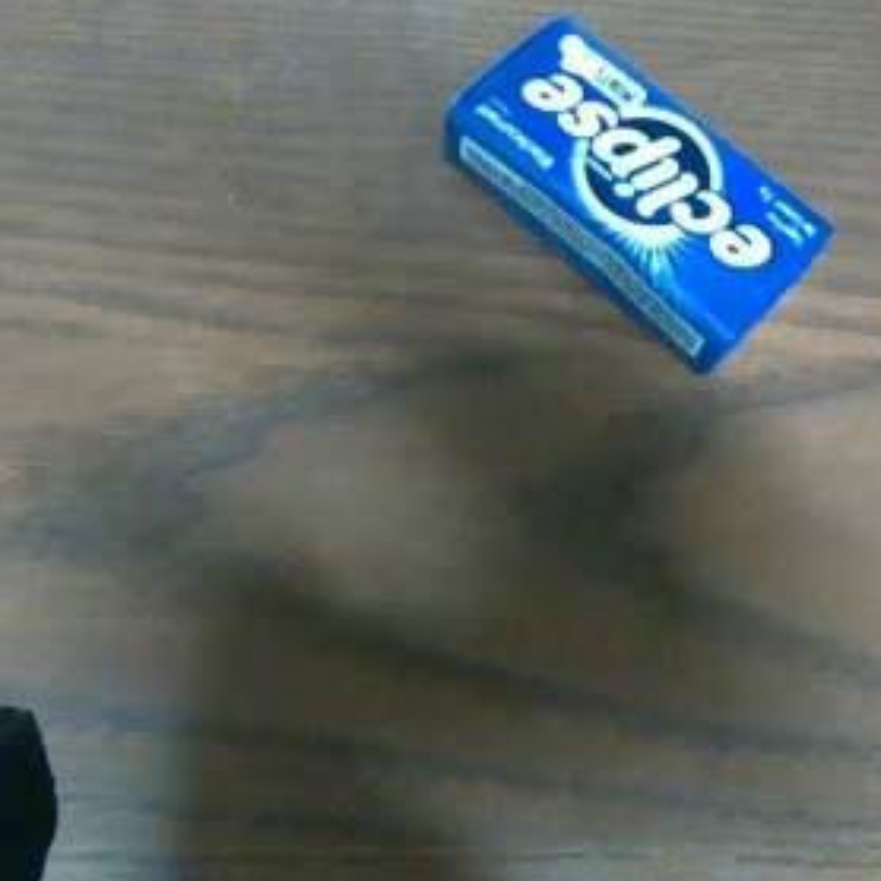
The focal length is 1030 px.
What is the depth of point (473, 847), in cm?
18.5
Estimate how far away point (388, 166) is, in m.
0.23
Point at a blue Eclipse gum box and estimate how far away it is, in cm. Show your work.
Position in the image: (622, 182)
Endpoints: (494, 67), (772, 307)
Span in the image = √((772 − 494)² + (307 − 67)²) = 367 px
True span ≈ 7.7 cm
Distance from the camera = focal length × true span / span in the image = 1030 × 7.7 / 367 = 21.6 cm
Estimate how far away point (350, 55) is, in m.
0.24
